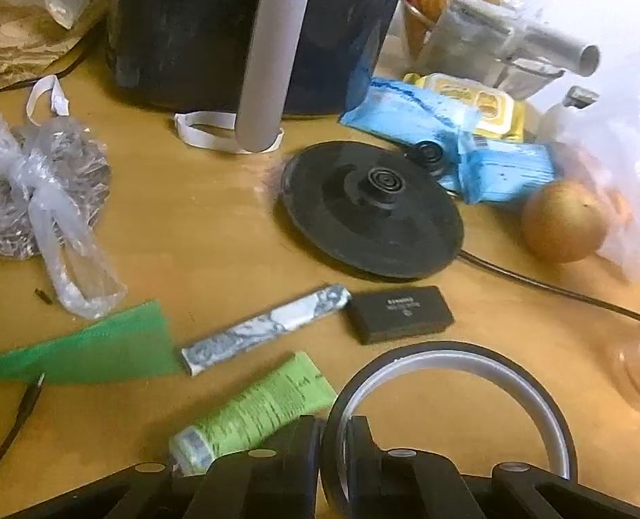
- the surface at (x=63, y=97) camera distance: 0.390 m
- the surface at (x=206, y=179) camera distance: 0.352 m
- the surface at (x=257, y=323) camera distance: 0.279 m
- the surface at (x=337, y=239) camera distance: 0.328 m
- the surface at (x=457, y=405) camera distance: 0.282 m
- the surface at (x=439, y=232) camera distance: 0.356 m
